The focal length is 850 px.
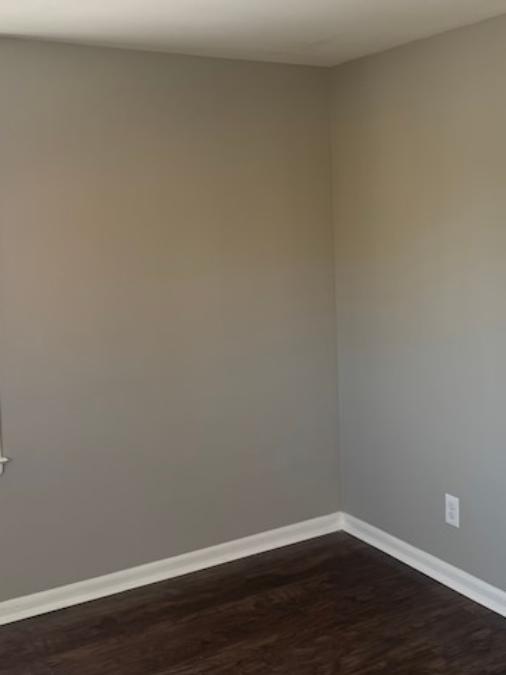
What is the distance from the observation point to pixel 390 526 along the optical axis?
4006mm

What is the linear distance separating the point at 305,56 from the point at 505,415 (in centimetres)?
180

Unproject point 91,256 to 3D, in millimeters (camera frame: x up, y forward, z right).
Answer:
(339, 3561, -665)

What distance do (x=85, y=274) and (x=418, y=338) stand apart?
1436mm

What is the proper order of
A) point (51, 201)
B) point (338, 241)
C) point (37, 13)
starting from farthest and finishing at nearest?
point (338, 241), point (51, 201), point (37, 13)

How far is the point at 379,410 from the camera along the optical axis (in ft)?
13.0

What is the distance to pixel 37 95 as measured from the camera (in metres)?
3.39

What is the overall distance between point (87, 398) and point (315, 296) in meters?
1.19

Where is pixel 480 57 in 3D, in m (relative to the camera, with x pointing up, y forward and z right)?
(1.08, 3.15, 0.87)

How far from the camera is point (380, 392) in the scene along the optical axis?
3.95 metres

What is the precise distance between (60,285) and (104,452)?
2.39ft

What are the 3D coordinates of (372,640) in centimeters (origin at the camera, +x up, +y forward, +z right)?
(-113, 326, 45)

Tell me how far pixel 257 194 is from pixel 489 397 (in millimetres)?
1408

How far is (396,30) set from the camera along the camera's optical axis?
3250mm

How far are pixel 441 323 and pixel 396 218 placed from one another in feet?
1.72

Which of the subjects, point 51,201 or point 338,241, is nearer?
point 51,201

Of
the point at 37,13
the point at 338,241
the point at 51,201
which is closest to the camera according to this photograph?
the point at 37,13

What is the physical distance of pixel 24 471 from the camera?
354cm

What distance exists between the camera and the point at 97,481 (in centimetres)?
369

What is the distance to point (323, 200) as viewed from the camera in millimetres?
4097

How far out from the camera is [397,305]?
12.4 feet

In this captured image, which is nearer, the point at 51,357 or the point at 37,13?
the point at 37,13
